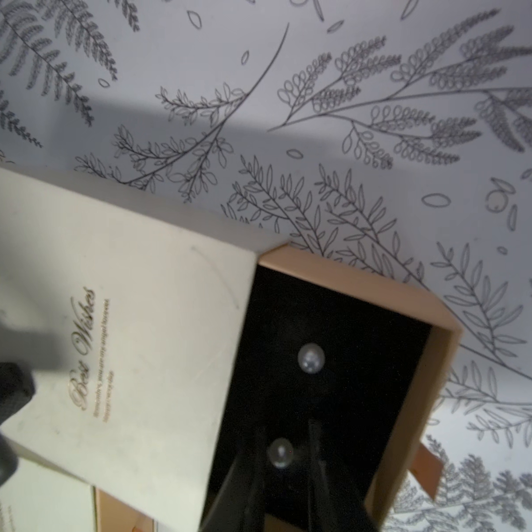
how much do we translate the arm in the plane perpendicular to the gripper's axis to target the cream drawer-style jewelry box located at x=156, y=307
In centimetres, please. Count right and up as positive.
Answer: -3.7, +4.1
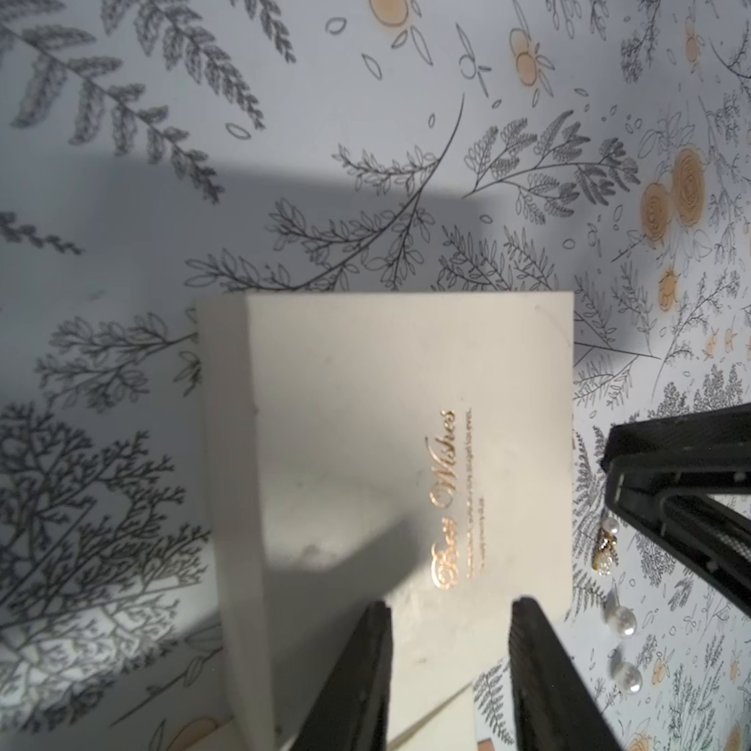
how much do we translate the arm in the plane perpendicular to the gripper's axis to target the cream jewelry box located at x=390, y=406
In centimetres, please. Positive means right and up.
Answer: -1.0, +3.7
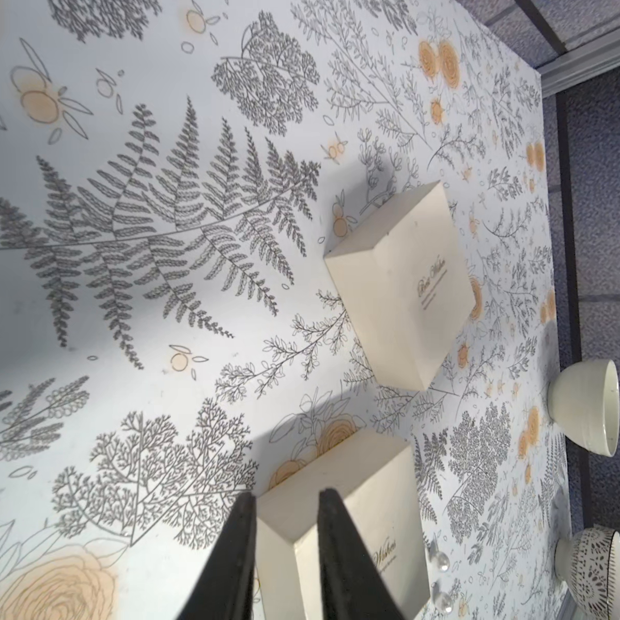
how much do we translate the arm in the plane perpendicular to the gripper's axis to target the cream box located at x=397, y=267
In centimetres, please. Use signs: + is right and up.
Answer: +6.5, +1.9
